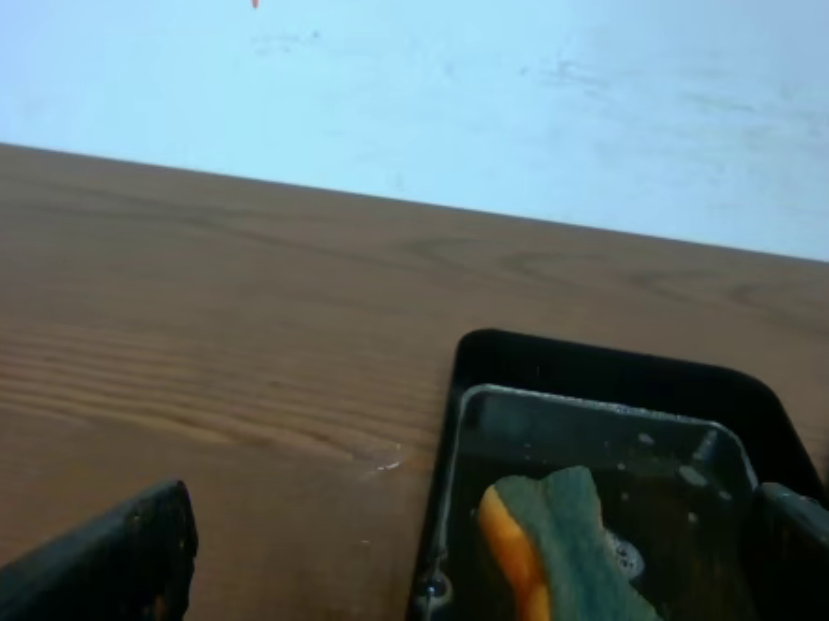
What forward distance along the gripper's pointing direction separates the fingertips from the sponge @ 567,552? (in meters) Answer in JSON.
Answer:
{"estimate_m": 0.107}
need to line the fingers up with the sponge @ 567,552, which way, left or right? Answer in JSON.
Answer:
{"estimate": "right"}
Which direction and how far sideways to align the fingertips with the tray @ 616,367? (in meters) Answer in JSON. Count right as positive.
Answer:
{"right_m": 0.089}
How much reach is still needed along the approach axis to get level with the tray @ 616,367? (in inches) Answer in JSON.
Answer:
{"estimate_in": 9.5}
